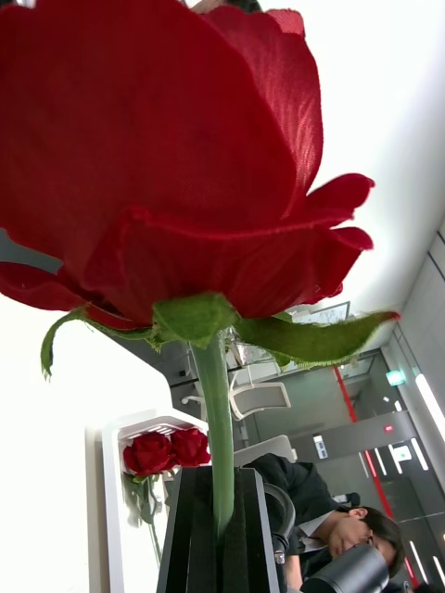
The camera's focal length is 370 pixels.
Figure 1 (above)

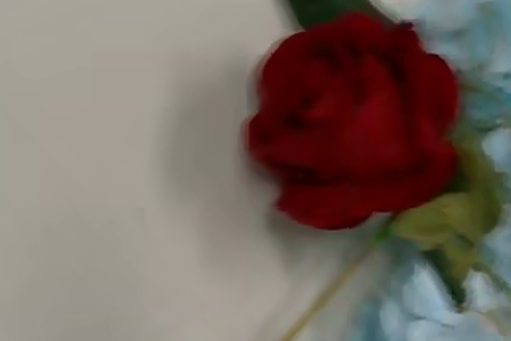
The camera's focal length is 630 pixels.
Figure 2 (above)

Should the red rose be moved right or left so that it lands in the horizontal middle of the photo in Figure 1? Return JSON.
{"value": "right"}
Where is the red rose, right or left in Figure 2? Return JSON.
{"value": "right"}
